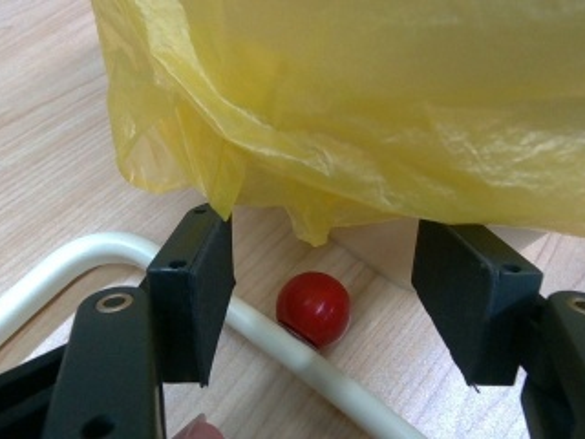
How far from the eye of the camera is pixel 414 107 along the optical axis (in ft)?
0.218

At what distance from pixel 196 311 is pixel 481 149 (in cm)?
5.8

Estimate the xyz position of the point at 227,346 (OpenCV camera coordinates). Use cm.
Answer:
(-2.3, 4.5, 14.0)

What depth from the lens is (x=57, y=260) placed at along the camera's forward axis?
133mm

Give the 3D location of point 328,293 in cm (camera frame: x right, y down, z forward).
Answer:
(1.2, 2.4, 12.9)

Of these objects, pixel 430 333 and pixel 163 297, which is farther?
pixel 430 333

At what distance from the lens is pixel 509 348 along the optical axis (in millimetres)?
75

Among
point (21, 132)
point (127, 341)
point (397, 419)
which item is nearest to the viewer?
point (127, 341)

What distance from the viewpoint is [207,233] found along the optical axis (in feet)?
0.279

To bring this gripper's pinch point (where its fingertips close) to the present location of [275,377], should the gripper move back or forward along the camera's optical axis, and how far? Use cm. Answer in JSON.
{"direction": "forward", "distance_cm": 2.2}

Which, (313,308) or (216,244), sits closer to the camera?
(216,244)

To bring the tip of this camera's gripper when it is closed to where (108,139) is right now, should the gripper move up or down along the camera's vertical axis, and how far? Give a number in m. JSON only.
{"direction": "up", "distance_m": 0.044}

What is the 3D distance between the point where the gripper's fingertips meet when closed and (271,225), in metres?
0.052

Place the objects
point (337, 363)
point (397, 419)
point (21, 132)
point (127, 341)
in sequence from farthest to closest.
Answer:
point (21, 132) > point (337, 363) > point (397, 419) > point (127, 341)

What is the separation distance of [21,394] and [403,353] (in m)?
0.117

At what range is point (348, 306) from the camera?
13.0 centimetres

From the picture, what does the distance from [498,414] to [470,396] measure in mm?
10

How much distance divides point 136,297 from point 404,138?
0.179 feet

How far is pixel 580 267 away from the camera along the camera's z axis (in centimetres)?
16.0

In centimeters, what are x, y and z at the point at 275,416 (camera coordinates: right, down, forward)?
(-0.6, 6.5, 13.1)

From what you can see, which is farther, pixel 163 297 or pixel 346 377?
pixel 346 377

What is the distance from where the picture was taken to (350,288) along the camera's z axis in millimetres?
152

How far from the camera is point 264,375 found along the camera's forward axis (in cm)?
13.6

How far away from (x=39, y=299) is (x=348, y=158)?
0.118 m

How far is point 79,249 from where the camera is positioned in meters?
0.136

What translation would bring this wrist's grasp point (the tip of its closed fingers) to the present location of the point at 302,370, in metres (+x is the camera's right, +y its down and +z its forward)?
(-0.005, 0.039, 0.008)
